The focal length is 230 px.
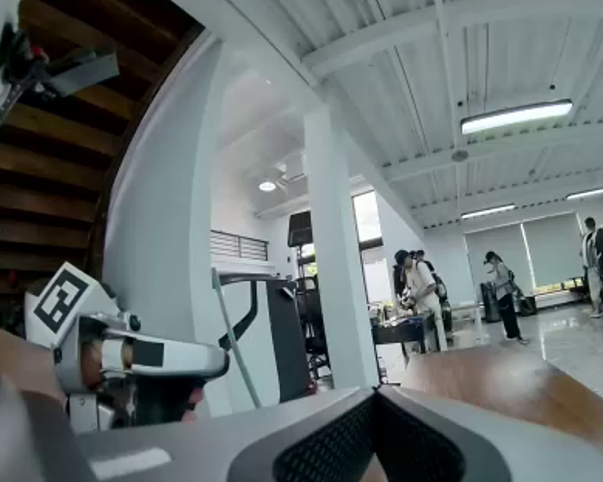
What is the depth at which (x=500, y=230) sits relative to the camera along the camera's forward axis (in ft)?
11.284

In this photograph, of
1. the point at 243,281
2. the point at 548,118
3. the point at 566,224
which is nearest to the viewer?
the point at 243,281

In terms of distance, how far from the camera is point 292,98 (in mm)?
1748

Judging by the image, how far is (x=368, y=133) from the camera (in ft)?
8.195

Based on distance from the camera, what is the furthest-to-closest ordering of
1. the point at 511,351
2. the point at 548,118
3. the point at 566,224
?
the point at 566,224 > the point at 548,118 > the point at 511,351

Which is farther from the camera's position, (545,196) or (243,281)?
(545,196)

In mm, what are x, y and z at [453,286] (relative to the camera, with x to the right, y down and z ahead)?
(2989, 877, 3885)

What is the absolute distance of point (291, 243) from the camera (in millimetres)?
2368

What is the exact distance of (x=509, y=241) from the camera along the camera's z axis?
10.795 ft

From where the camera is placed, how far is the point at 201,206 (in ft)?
3.342

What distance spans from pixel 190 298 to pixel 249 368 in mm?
597

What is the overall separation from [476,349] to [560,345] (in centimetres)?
255.2

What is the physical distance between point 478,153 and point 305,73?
2309mm

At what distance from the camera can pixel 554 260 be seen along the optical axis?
265.2cm

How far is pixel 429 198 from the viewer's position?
4082 millimetres

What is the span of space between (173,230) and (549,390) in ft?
4.814

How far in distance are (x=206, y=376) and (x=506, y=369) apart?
3.217ft

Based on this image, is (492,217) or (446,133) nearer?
(446,133)

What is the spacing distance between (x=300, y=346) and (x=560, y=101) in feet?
10.201

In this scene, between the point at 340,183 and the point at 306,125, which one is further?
the point at 306,125

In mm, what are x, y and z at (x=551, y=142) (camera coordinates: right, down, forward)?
(2984, -1431, 1774)

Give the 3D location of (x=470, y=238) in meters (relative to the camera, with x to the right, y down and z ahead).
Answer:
(3.307, -0.130, 3.812)

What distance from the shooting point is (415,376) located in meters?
0.792
